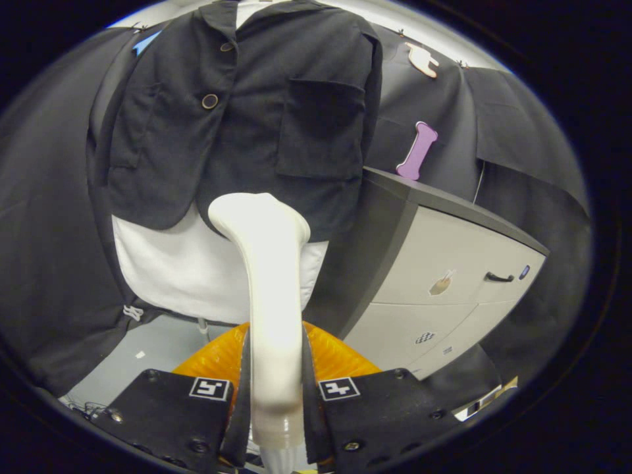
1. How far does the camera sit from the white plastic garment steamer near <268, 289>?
5.0 inches.
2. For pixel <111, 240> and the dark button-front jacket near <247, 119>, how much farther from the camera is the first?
19.9 inches.
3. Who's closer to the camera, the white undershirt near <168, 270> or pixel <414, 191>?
Pixel <414, 191>.
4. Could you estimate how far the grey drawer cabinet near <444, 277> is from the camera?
9.9 inches.
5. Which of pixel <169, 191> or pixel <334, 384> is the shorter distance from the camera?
Pixel <334, 384>.
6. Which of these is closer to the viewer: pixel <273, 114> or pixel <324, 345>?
Pixel <324, 345>.
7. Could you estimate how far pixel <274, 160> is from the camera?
9.1 inches.
